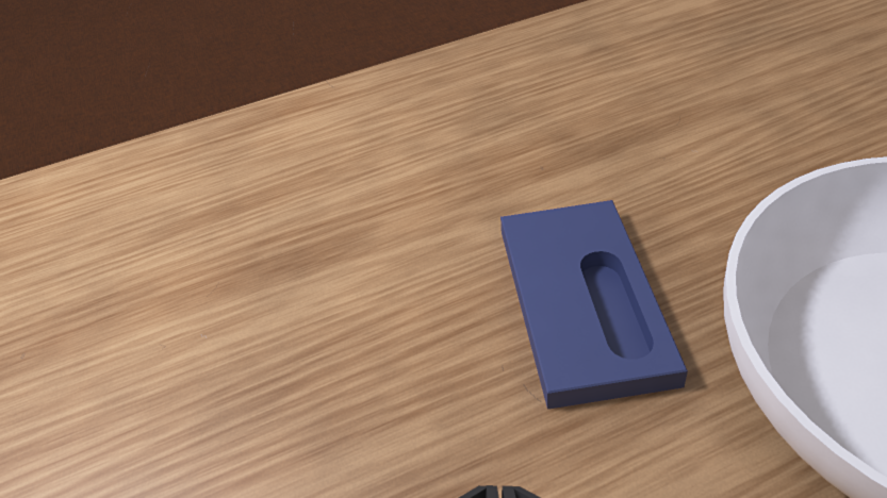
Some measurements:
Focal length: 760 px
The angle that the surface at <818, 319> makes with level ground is 0°.
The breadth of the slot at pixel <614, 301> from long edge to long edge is 0.6 inches.
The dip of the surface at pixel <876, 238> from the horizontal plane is 42°.
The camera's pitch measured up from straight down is 46°.
